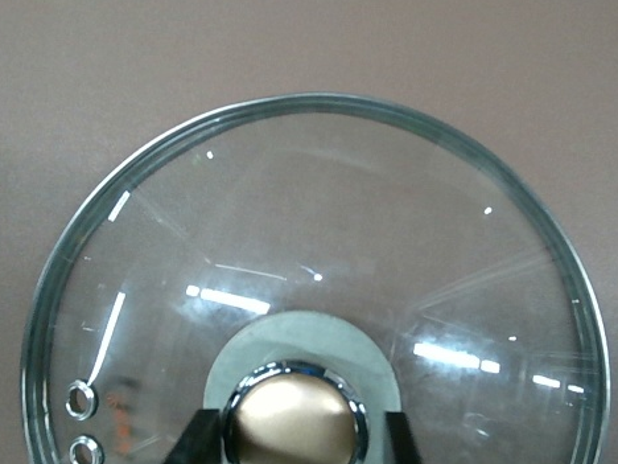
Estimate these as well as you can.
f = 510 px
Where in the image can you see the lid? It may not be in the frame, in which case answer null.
(342,232)
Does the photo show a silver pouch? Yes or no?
No
